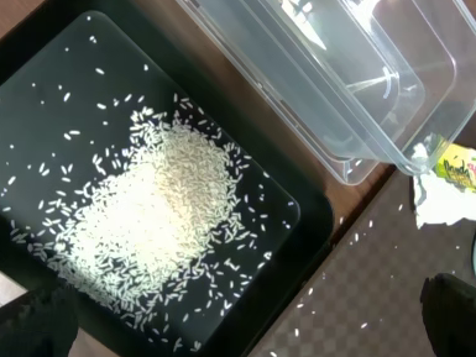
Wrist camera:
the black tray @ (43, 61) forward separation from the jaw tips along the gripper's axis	8.6 inches
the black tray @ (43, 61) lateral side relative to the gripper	Left
